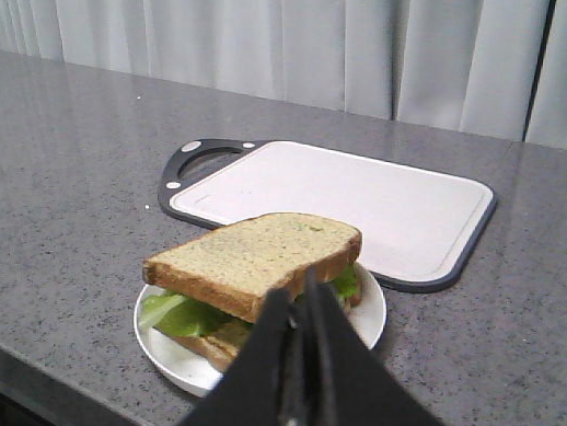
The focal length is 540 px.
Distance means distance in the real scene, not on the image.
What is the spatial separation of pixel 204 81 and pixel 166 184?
45.4cm

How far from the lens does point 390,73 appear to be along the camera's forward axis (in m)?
0.821

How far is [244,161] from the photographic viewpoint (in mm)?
676

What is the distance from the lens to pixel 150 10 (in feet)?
3.274

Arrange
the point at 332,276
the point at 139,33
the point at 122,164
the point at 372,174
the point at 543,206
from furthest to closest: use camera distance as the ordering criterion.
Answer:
the point at 139,33
the point at 122,164
the point at 372,174
the point at 543,206
the point at 332,276

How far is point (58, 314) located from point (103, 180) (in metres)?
0.249

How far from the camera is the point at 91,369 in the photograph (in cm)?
37.4

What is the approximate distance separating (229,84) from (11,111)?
1.191 ft

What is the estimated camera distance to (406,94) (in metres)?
0.816

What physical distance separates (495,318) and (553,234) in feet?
0.531

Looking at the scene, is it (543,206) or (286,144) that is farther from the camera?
(286,144)

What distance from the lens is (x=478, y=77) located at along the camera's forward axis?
2.465 feet

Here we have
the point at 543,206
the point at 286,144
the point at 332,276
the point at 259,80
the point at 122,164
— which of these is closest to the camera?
the point at 332,276

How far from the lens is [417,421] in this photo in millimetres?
69

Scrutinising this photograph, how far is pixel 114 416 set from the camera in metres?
0.347

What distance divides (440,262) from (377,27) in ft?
1.472

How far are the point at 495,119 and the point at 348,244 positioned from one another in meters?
0.484

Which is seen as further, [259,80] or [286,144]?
[259,80]

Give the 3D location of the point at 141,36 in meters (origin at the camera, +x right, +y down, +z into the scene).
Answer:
(-0.277, -0.345, 1.044)

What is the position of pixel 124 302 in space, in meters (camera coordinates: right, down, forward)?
(-0.127, 0.071, 0.437)

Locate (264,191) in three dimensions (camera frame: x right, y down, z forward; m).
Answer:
(-0.021, -0.025, 0.603)

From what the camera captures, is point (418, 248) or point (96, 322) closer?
point (96, 322)

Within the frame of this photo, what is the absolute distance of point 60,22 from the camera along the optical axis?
1.137 meters
